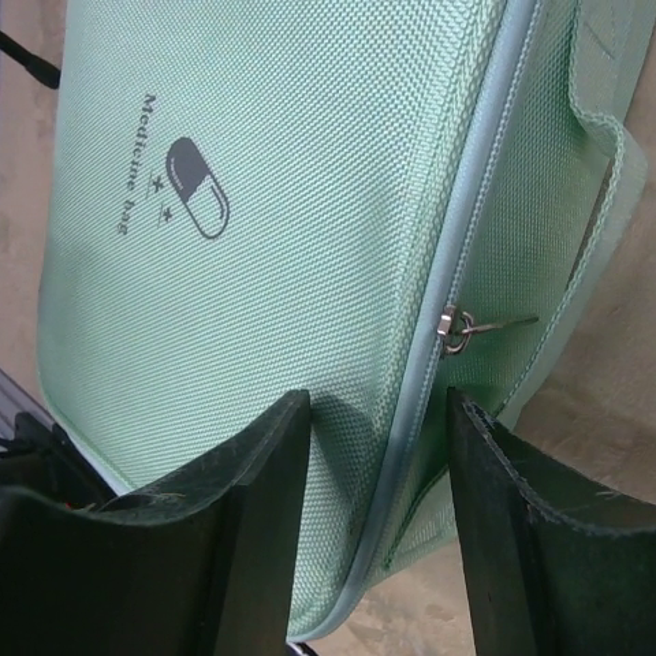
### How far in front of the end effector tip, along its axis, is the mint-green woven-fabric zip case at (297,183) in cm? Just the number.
4.2

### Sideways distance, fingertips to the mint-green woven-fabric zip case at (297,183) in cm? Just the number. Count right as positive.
-2.2

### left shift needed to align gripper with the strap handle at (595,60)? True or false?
False.

